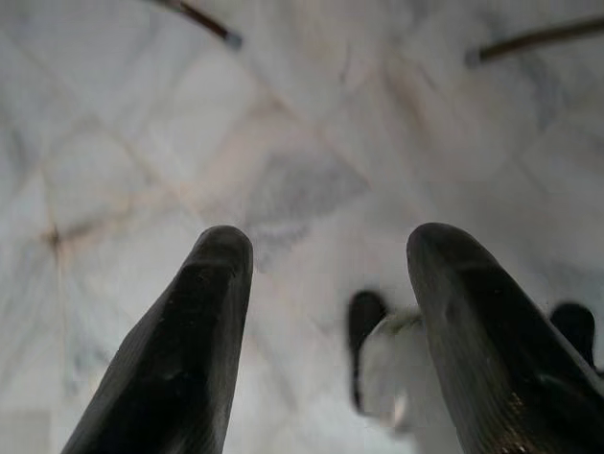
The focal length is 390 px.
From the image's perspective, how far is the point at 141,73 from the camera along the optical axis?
0.787 metres

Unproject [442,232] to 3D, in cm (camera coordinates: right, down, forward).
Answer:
(3.4, 0.1, 9.4)

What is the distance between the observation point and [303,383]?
25.83 inches

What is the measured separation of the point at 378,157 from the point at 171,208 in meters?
0.382

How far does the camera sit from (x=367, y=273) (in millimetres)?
659

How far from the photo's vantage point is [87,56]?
830mm

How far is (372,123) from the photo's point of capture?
2.232 ft

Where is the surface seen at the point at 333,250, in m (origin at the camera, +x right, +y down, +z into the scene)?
(0.052, 0.041, 0.669)

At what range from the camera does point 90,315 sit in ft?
2.350

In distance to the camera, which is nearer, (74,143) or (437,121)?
(437,121)

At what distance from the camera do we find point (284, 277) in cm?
67.5

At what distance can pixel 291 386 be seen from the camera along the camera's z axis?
25.91 inches

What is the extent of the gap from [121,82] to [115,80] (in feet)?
0.054

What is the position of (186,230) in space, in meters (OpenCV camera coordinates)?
(-0.210, 0.007, 0.703)

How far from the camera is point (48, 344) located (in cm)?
72.4

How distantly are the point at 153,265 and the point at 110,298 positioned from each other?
10.3 cm

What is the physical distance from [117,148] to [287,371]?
527mm

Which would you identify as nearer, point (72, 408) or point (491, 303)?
point (491, 303)

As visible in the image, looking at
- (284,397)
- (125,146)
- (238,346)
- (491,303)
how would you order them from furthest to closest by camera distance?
(125,146) → (284,397) → (238,346) → (491,303)

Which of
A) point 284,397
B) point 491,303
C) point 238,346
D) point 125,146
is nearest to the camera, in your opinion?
point 491,303

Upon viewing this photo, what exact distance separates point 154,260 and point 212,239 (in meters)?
0.669

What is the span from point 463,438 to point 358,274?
593 millimetres

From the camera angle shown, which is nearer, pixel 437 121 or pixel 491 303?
pixel 491 303
